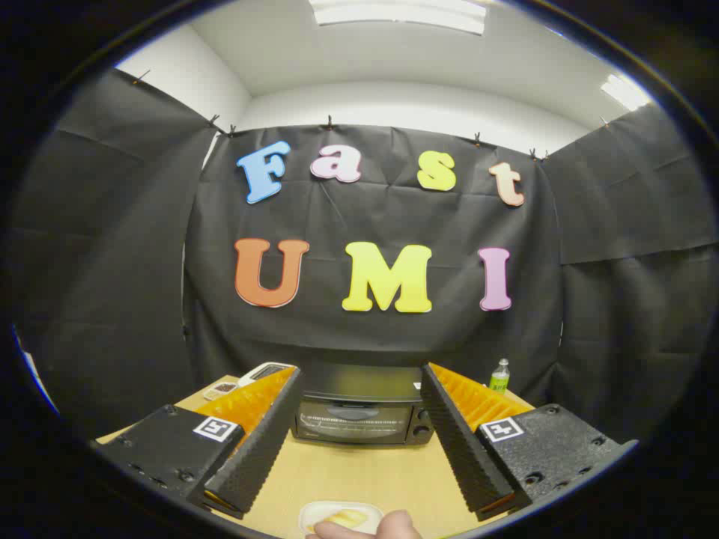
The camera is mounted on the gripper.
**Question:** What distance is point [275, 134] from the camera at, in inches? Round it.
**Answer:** 40 in

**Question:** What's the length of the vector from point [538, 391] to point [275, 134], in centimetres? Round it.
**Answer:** 203 cm

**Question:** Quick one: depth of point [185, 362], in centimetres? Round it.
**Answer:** 78 cm

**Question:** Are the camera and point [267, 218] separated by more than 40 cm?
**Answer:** Yes

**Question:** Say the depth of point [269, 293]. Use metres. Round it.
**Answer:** 0.89 m

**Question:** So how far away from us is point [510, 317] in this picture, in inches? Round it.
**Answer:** 34 in

